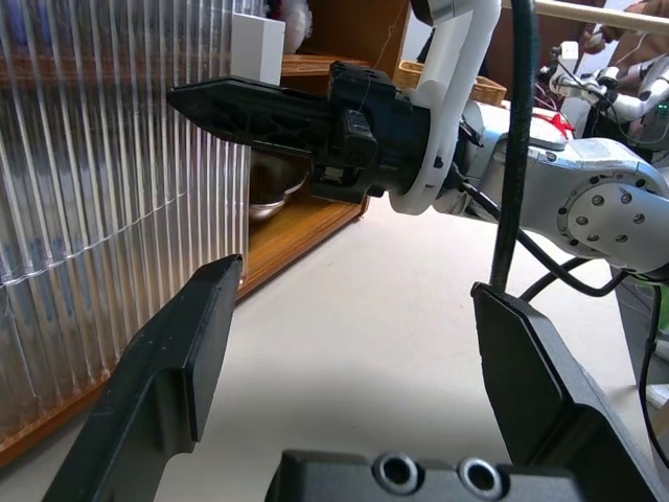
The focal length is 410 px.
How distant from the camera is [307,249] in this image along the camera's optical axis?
15.36 inches

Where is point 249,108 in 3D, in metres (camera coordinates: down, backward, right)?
(-0.062, -0.177, -0.037)

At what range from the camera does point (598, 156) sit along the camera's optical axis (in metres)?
0.204

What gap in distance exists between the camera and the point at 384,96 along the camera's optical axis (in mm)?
178

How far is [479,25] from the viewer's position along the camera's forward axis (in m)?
0.158

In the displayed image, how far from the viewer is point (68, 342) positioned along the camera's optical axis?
0.188m

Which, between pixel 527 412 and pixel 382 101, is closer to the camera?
pixel 527 412

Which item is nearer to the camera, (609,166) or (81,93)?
(81,93)

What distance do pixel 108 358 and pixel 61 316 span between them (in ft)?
0.141

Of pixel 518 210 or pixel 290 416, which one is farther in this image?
pixel 290 416

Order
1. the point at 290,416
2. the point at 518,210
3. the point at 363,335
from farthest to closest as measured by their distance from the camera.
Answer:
the point at 363,335 > the point at 290,416 > the point at 518,210

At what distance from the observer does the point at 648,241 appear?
8.08 inches

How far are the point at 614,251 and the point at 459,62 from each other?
5.12 inches

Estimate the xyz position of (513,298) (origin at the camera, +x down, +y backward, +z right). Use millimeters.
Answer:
(11, -97, 43)

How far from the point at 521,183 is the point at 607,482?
0.106 m

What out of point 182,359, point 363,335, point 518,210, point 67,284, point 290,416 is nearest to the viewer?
point 182,359

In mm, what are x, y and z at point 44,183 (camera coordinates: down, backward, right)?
(-26, -152, -108)

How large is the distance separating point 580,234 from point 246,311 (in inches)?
8.91

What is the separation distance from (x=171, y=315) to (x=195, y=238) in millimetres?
171

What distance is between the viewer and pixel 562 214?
0.209 metres

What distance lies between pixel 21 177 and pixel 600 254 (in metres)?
0.265

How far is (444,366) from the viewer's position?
29.8 centimetres

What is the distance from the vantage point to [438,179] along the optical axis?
192mm
